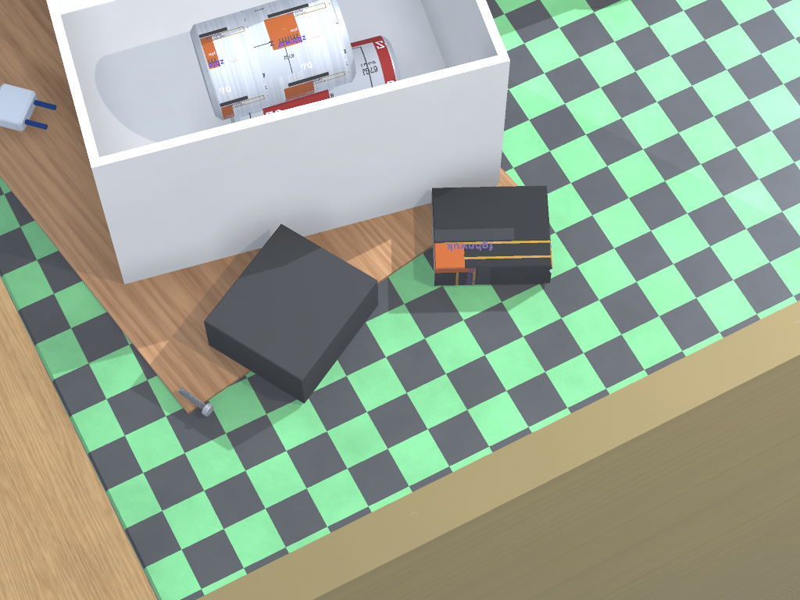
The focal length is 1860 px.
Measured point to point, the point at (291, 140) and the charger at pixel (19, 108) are 0.28 meters apart.
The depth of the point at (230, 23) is 1.37 meters.
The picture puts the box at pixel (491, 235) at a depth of 1.40 meters.
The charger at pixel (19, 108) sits 1.47 meters from the camera.
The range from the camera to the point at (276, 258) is 1.38 meters.
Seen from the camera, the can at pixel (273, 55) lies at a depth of 1.36 meters.
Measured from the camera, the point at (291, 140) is 1.31 meters away.
